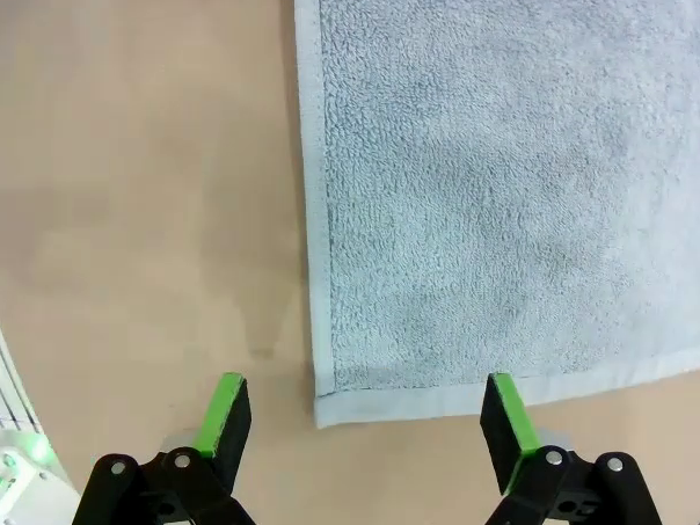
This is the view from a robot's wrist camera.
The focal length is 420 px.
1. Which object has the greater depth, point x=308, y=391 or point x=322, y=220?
Point x=308, y=391
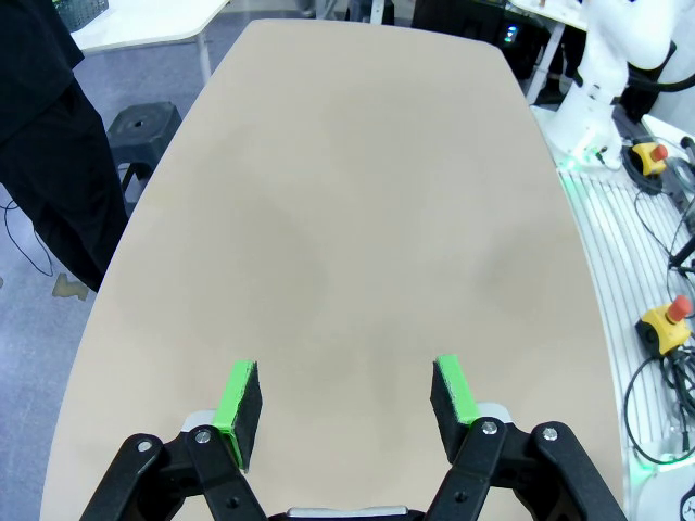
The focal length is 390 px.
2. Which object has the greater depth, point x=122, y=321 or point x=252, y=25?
Point x=252, y=25
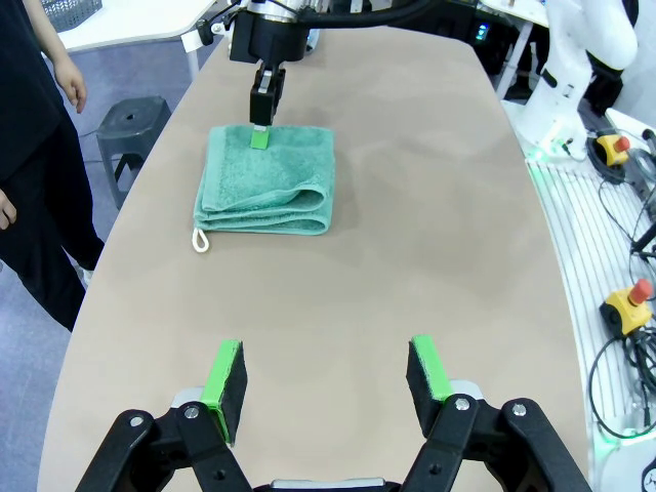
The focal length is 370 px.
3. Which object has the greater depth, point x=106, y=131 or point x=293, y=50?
Point x=106, y=131
